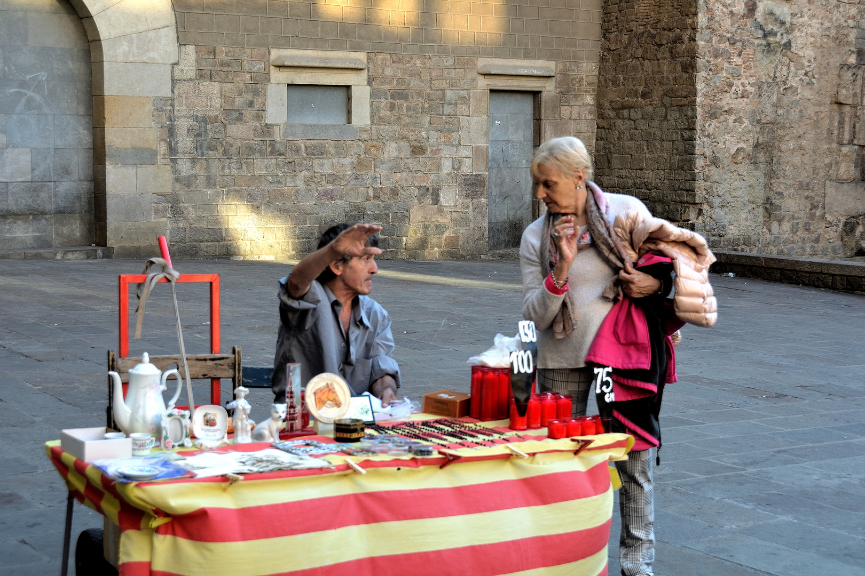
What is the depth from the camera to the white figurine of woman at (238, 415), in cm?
297.3
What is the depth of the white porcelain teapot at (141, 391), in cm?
286.3
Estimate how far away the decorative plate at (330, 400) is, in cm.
310.4
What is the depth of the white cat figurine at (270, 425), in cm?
301.4
